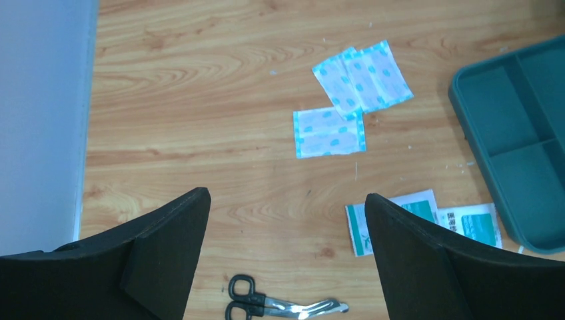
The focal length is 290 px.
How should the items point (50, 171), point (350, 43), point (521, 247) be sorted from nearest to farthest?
point (521, 247) → point (350, 43) → point (50, 171)

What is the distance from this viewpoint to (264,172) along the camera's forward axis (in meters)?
0.37

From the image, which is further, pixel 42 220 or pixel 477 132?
pixel 42 220

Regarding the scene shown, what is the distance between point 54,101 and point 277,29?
0.35 meters

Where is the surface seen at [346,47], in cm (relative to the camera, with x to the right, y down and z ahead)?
(8.0, -15.5, 38.6)

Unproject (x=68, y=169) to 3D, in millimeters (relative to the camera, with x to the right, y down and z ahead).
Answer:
(-346, 11, 449)

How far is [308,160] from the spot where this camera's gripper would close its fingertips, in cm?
22.1

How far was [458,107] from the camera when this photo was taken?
33.2 centimetres

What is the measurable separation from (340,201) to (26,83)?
1.510 feet

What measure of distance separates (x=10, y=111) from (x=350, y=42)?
461 mm

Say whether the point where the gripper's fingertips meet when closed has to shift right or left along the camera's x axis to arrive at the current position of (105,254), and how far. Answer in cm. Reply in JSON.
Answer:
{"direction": "left", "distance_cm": 4.3}

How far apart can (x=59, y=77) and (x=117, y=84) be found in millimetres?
98

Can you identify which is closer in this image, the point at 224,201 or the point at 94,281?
the point at 94,281

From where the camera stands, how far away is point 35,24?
414 millimetres

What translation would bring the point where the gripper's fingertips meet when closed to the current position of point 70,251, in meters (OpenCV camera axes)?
(-0.053, 0.003, -0.079)

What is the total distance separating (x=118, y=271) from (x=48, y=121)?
0.48 meters

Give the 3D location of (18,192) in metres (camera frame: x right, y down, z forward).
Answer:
(-0.359, 0.039, 0.379)

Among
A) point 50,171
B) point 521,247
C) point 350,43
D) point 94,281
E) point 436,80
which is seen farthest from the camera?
point 50,171

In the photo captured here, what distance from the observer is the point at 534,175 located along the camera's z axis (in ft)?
1.05

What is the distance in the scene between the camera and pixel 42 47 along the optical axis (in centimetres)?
42.2

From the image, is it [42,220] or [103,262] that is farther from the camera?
[42,220]

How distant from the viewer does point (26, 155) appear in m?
0.39

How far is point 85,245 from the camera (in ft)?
0.25

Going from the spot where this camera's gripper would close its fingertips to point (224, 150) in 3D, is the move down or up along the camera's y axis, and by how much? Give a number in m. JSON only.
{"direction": "up", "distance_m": 0.035}

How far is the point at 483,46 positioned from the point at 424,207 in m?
0.22

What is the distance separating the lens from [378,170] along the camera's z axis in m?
0.35

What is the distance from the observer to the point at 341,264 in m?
0.34
